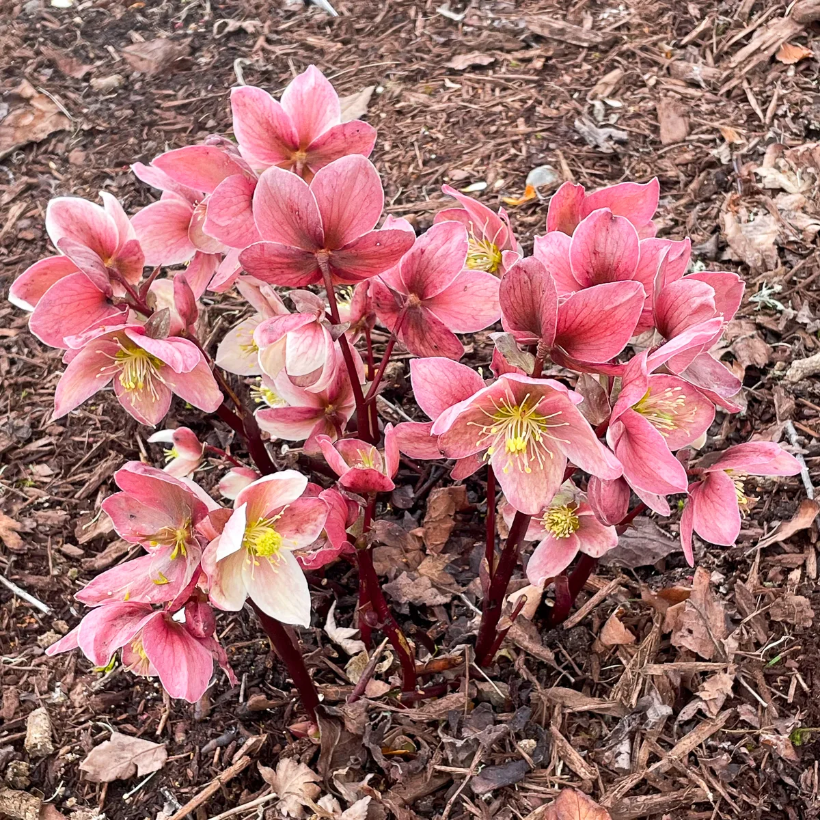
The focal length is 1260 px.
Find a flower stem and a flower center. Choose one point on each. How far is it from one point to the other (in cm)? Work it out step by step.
Flower stem: pixel (348, 358), depth ≈ 49.6 cm
Flower center: pixel (518, 434), depth ≈ 43.8 cm
Gap in the image plane ≈ 6.9 cm
Depth gap = 49.6 - 43.8 = 5.8 cm
Total distance = √(gap in the image plane² + depth gap²) = √(6.9² + 5.8²) = 9.0 cm
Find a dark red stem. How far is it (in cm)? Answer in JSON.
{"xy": [290, 661], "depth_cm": 52.7}
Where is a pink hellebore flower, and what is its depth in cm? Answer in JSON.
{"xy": [525, 437], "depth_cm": 43.7}
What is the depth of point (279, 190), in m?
0.44
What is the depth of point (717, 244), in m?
0.77
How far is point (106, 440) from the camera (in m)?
0.72
